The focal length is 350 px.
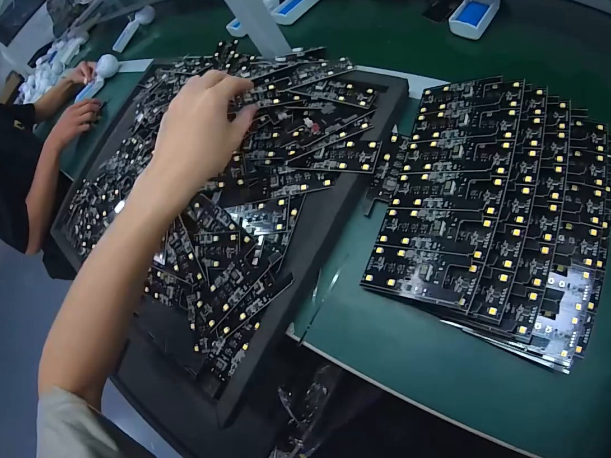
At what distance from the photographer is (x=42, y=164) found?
62.7cm

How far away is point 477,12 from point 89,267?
1.825 feet

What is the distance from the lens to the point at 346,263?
33.2 centimetres

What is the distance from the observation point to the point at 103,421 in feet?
0.663

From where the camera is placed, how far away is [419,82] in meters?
0.372

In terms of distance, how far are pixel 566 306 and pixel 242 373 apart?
0.968ft

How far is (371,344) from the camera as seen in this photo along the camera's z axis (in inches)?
11.52

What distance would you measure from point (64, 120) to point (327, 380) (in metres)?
0.792

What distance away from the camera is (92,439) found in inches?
7.09

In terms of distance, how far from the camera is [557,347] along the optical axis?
0.205 m

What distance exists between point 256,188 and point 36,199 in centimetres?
61.0

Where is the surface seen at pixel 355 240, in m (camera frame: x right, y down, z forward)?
(0.049, 0.011, 0.338)

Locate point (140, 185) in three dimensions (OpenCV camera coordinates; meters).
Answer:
(-0.139, -0.037, 0.267)

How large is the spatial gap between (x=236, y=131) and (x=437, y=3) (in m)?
0.392

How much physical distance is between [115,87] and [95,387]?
0.773 metres

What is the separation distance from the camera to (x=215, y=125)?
0.279m

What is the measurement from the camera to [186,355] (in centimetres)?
35.2

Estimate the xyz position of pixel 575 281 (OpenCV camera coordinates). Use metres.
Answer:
(0.221, 0.042, 0.217)
